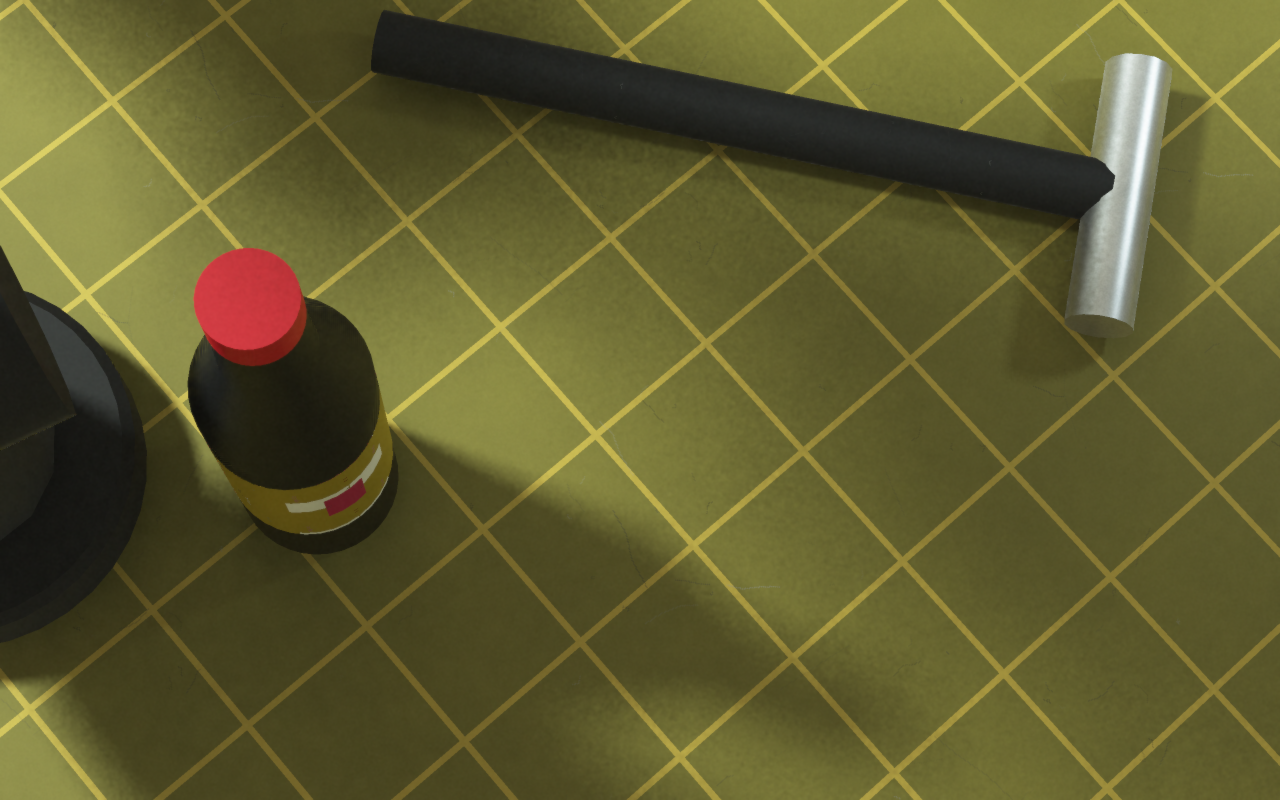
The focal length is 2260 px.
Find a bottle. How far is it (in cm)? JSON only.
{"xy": [290, 406], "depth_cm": 68.8}
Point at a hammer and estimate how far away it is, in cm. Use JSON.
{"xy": [844, 138], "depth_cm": 87.7}
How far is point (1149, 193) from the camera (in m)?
0.880
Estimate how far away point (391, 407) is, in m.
0.866
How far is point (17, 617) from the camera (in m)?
0.807
